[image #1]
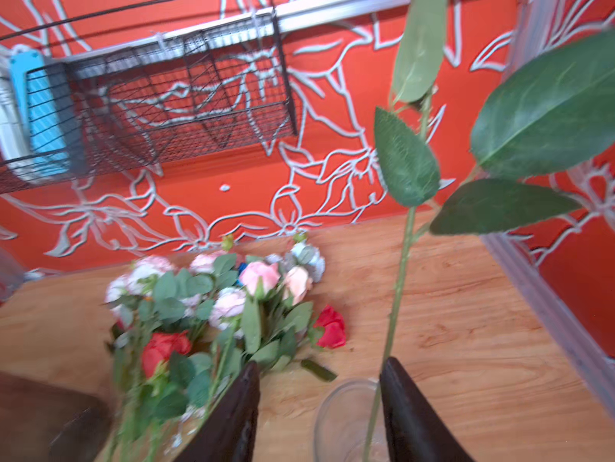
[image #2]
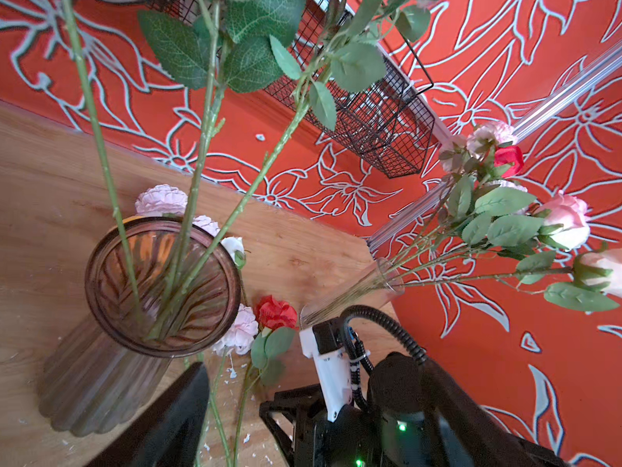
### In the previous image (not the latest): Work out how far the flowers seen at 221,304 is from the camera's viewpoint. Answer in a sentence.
The flowers seen at 221,304 sit about 410 millimetres away.

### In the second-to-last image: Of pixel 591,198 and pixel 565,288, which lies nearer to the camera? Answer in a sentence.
The nearer one is pixel 591,198.

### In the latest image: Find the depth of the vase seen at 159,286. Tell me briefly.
Depth: 214 millimetres.

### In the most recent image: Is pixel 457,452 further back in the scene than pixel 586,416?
no

